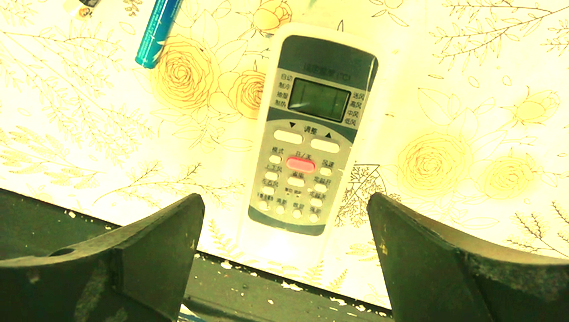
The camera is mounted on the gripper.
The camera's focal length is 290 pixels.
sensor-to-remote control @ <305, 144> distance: 0.15m
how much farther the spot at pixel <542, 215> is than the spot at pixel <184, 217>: 0.04m
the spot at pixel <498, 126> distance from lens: 0.15m
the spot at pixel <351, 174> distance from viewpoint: 0.17m
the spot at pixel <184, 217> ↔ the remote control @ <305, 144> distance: 0.07m
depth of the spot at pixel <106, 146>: 0.18m
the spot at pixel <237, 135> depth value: 0.17m
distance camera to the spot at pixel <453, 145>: 0.16m
